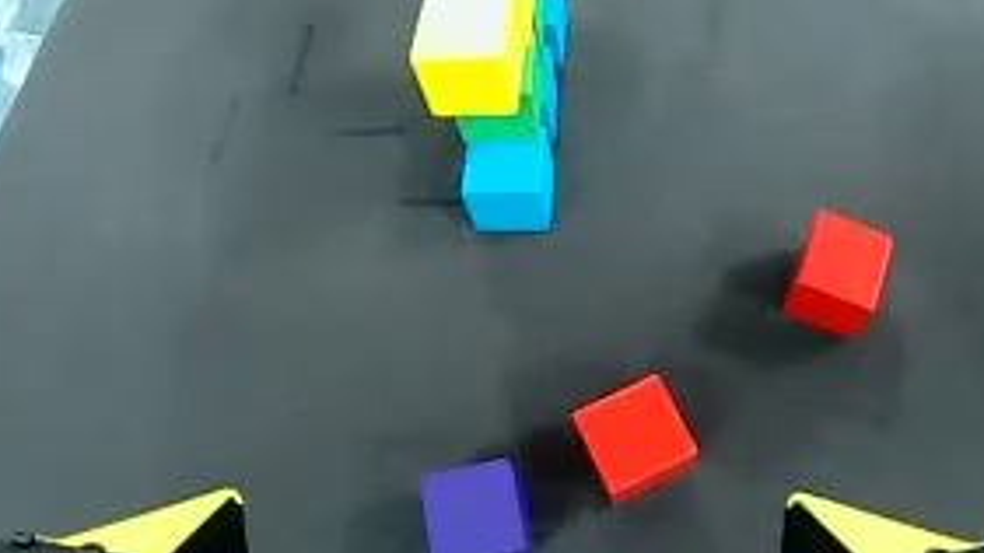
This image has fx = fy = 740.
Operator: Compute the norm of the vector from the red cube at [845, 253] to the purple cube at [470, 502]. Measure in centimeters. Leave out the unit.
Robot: 15.2
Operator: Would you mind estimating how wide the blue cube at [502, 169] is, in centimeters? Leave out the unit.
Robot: 3.4
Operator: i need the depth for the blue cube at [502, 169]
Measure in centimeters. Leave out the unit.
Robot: 27.3
